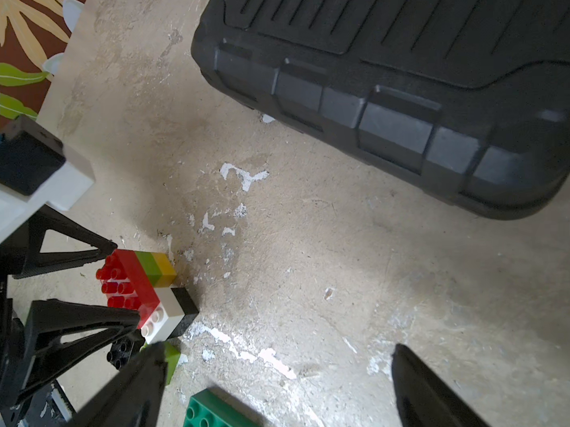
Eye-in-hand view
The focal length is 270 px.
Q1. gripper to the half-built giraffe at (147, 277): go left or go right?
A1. left

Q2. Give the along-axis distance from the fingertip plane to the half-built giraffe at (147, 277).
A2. approx. 13.7cm

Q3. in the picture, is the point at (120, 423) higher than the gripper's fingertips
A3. no

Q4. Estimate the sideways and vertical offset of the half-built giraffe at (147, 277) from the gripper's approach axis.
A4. left: 11.9cm, then down: 8.2cm

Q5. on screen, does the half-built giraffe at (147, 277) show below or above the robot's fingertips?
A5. above

